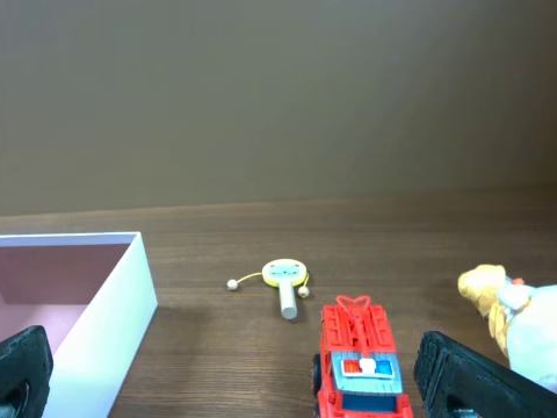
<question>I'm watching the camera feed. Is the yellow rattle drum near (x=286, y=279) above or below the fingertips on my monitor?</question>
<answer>above</answer>
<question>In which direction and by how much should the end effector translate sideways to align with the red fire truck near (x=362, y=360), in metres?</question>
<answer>right: 0.07</answer>
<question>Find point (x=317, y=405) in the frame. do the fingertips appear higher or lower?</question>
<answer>higher</answer>
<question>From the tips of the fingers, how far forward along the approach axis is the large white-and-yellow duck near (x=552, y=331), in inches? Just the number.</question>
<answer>5</answer>
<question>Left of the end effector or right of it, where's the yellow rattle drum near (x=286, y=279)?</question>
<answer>right</answer>
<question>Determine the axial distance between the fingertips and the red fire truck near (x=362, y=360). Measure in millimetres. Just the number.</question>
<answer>99</answer>
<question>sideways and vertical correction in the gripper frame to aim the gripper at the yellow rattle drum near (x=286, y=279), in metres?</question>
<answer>right: 0.05, down: 0.17</answer>
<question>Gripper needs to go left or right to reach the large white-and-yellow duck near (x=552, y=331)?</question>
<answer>right</answer>
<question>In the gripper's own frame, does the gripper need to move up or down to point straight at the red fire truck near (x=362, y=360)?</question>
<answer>down</answer>
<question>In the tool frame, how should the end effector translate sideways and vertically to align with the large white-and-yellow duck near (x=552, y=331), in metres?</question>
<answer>right: 0.21, down: 0.11</answer>
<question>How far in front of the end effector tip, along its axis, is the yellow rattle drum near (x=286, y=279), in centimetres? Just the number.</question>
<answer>27</answer>
